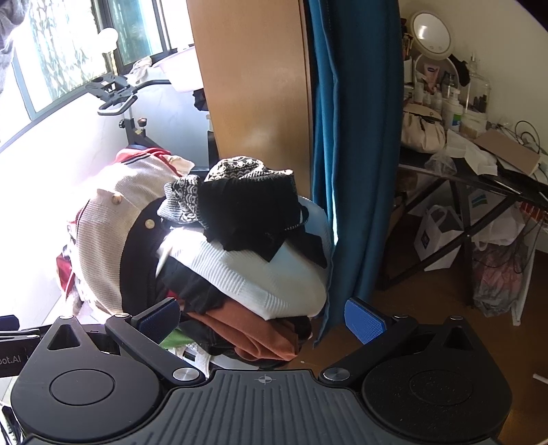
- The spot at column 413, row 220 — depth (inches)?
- 52in
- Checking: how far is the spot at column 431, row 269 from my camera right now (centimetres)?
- 113cm
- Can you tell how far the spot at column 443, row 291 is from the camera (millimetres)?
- 1056mm
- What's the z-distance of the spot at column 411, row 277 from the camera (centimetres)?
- 115cm
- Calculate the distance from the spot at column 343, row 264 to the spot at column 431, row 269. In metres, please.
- 0.82m
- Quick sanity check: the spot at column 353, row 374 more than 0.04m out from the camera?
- yes
